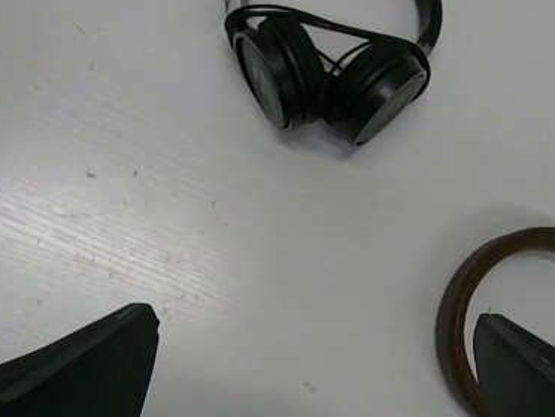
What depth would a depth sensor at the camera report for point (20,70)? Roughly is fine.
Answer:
around 38cm
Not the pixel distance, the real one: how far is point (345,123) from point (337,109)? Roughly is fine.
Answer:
around 1cm
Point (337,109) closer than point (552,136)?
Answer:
yes
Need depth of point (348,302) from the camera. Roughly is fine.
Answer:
around 38cm
